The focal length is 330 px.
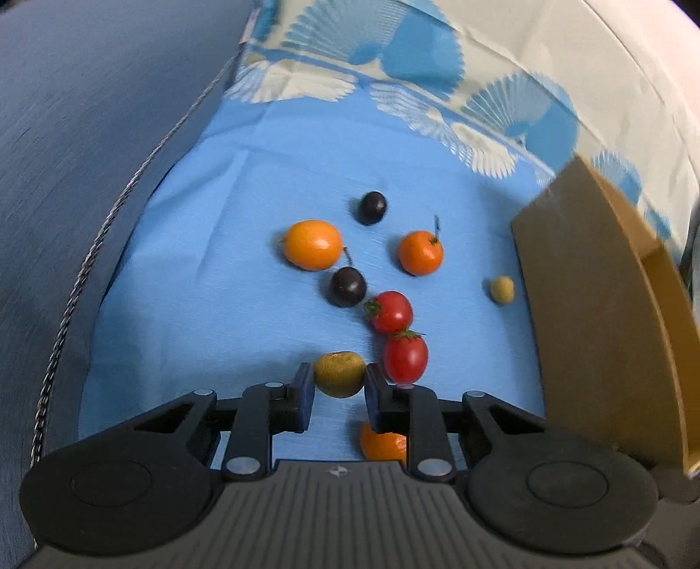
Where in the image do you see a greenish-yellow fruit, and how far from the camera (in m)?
(340, 374), 0.146 m

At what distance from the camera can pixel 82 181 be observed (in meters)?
0.120

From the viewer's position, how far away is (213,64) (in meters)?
0.250

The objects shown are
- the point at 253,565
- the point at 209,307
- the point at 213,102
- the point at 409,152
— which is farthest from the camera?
the point at 409,152

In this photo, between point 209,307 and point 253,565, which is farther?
point 209,307

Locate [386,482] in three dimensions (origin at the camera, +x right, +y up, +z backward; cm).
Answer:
(0.9, -3.7, -5.6)

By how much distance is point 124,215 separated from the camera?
183 mm

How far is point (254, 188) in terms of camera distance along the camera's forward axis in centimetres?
26.0

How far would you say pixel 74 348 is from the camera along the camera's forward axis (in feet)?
0.443

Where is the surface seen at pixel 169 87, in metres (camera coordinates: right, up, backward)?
(-0.127, 0.153, -0.181)

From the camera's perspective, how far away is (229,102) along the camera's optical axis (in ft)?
1.073

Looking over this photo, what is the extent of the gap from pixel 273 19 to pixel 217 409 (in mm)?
486

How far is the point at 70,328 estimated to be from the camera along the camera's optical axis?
13.1cm

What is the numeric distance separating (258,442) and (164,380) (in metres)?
0.126

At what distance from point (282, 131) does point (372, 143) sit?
104mm

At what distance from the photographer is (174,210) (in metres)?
0.223

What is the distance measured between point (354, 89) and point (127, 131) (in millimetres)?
367

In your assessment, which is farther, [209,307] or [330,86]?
[330,86]
